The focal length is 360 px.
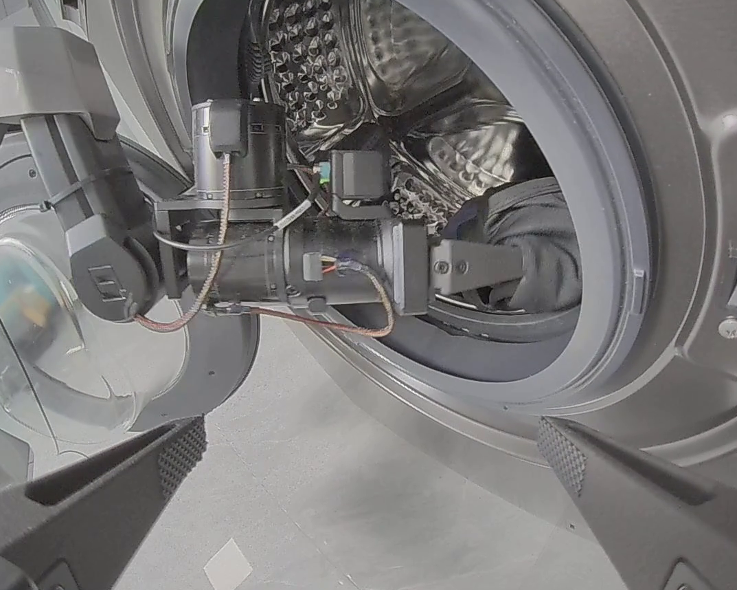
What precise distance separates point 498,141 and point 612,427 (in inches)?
15.12

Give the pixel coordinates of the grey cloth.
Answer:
(549, 251)

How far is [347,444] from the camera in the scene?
2.146 feet

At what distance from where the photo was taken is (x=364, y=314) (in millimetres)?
342

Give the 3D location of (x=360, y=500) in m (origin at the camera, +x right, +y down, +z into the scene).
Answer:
(-0.011, 0.343, 0.563)

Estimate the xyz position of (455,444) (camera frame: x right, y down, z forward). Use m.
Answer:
(0.099, 0.174, 0.398)

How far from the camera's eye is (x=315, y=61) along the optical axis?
428 mm

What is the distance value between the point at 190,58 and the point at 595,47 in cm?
22.0

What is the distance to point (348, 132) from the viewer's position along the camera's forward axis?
514 mm

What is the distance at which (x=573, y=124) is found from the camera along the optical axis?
0.077 meters

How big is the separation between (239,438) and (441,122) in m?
0.761

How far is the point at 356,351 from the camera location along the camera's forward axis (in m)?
0.391

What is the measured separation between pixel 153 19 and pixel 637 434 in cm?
39.2

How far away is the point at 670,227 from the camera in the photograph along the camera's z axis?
81 millimetres

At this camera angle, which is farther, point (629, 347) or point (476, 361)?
point (476, 361)

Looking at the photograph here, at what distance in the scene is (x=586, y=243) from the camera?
101 mm

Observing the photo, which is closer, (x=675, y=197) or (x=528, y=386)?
(x=675, y=197)

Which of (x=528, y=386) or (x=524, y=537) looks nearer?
(x=528, y=386)
